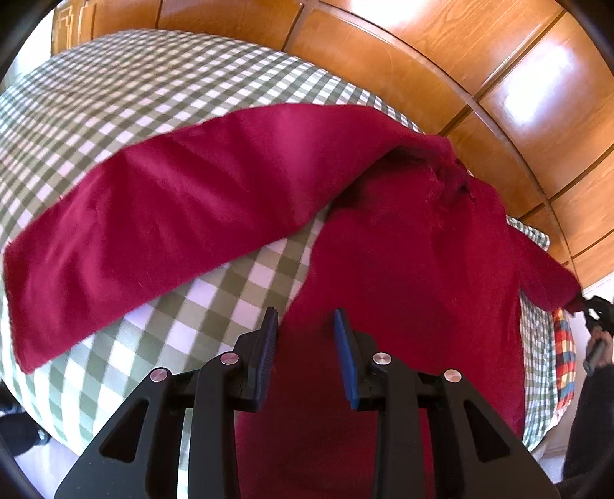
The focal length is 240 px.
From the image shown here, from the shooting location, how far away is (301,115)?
17.9 centimetres

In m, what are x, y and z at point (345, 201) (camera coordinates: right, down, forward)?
(0.032, -0.044, 0.192)

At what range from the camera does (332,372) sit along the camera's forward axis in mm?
120

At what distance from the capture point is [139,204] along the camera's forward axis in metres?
0.115

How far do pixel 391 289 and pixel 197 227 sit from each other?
5.25 inches

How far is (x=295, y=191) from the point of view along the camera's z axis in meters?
0.170

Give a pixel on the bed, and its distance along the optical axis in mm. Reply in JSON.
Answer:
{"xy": [161, 96], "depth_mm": 179}

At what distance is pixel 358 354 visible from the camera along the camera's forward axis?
8.4cm

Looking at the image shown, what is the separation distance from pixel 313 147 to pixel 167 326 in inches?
6.40

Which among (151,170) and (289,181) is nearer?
(151,170)

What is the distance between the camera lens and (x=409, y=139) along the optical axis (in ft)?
0.633

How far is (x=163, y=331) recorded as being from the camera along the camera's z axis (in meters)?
0.107

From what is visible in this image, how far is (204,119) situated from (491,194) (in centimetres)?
46.7

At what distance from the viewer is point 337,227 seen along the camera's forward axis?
0.172 m

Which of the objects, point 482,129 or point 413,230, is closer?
point 413,230

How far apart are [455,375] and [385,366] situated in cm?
2.7

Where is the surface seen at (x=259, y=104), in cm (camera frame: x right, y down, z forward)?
(-5.4, -17.1, 22.7)

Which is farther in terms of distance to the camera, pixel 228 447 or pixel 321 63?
pixel 321 63
